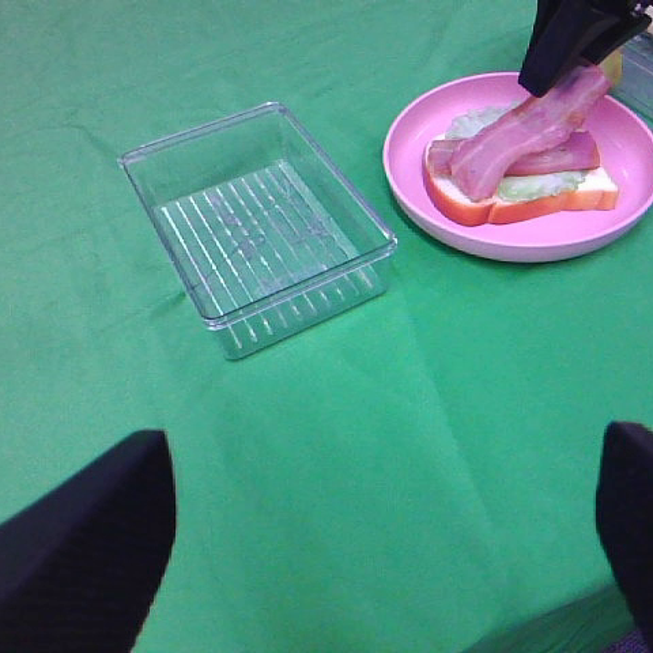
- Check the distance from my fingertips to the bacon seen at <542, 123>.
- 41.4 centimetres from the fingertips.
